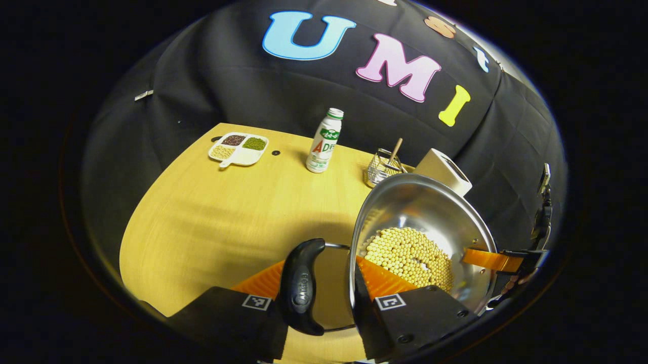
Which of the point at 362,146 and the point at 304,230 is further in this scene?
the point at 362,146

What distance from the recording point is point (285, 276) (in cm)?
8.5

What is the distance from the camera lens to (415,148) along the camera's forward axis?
0.782 m

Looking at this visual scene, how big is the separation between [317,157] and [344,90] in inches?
15.72

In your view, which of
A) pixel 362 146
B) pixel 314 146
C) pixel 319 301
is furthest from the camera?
pixel 362 146

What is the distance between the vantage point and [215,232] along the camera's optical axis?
24.4 cm

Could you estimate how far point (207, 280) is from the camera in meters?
0.169

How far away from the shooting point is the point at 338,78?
52.1 cm

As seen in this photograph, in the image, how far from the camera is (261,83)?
1.640ft

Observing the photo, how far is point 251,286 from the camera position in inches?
2.92

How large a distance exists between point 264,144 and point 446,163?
2.114 ft

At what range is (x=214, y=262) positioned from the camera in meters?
0.202

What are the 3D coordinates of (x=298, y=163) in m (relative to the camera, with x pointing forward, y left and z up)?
(0.485, 0.075, 0.076)

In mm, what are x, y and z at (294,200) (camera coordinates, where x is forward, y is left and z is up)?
(367, 67, -41)

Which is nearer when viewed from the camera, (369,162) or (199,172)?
(199,172)

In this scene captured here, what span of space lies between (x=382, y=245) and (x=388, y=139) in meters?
0.707

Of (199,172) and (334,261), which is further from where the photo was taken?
(199,172)

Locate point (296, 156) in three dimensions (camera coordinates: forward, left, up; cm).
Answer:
(50.8, 8.6, 10.2)

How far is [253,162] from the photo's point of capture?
400mm

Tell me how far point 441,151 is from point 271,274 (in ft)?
3.566

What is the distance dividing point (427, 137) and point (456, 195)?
0.736 meters

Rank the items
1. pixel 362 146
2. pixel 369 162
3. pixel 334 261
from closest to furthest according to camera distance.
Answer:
pixel 334 261, pixel 369 162, pixel 362 146

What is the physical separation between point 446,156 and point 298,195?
2.046ft
